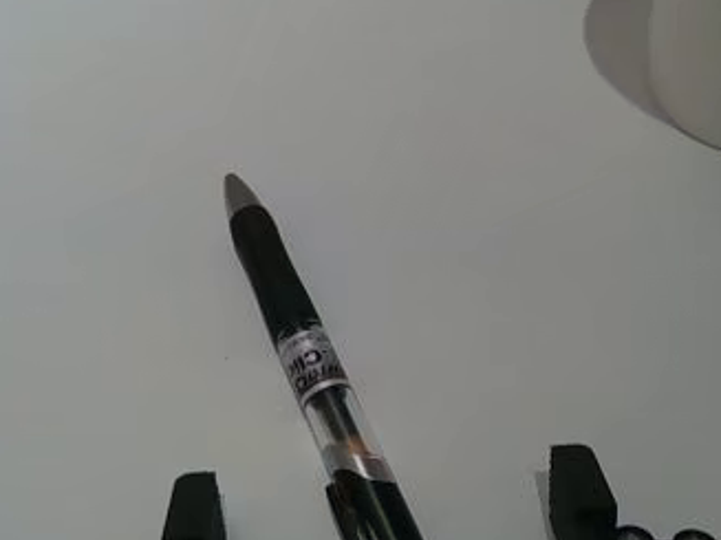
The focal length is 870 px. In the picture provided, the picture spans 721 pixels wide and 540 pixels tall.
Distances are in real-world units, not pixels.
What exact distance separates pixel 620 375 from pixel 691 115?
0.292 ft

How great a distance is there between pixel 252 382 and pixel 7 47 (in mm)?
154

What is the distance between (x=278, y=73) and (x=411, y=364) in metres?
0.113

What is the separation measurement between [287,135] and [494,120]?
0.061 metres

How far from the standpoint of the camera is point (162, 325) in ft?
0.702

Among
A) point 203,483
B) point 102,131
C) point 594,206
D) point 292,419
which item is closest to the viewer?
point 203,483

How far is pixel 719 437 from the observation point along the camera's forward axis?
188mm

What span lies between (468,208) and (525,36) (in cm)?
8.1

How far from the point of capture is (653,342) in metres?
0.204

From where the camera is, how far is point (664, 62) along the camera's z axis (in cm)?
24.6

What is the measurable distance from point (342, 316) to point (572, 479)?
0.066 m

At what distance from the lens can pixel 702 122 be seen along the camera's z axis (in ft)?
0.799

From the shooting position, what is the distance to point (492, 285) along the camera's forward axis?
0.217m

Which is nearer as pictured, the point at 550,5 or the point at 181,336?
the point at 181,336

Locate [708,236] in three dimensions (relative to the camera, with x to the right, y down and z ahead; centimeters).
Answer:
(9.0, -0.9, 22.5)

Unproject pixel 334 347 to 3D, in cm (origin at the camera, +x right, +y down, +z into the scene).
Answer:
(-0.6, 1.7, 20.0)

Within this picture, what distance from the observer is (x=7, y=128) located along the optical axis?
0.256 m

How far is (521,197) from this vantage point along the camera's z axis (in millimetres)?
236

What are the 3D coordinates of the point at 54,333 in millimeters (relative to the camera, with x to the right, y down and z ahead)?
(-75, 15, 212)

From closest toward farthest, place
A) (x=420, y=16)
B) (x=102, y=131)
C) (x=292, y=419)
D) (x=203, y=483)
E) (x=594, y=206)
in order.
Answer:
(x=203, y=483) < (x=292, y=419) < (x=594, y=206) < (x=102, y=131) < (x=420, y=16)

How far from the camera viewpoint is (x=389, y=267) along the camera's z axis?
22.1 centimetres

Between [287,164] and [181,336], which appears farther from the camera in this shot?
[287,164]

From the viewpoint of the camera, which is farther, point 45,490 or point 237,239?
point 237,239
